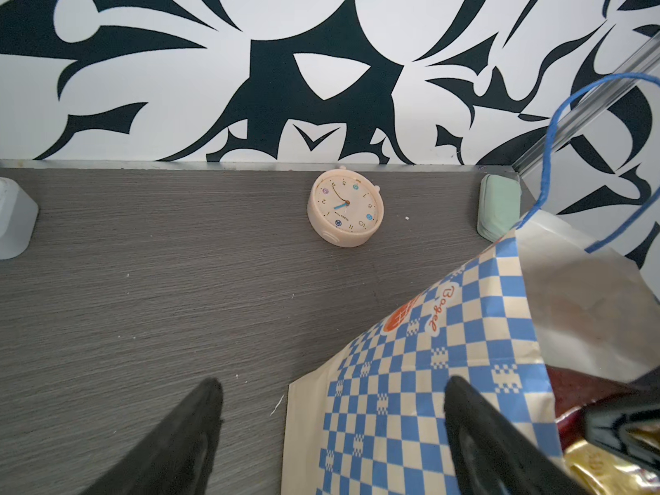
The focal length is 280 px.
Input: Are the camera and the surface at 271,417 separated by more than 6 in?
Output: Yep.
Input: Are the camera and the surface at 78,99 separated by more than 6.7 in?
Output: Yep.
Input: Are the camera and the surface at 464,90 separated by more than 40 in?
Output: Nope.
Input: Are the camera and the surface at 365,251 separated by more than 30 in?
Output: Nope.
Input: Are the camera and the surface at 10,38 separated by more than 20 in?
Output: Nope.
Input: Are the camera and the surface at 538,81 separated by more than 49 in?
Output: Nope.
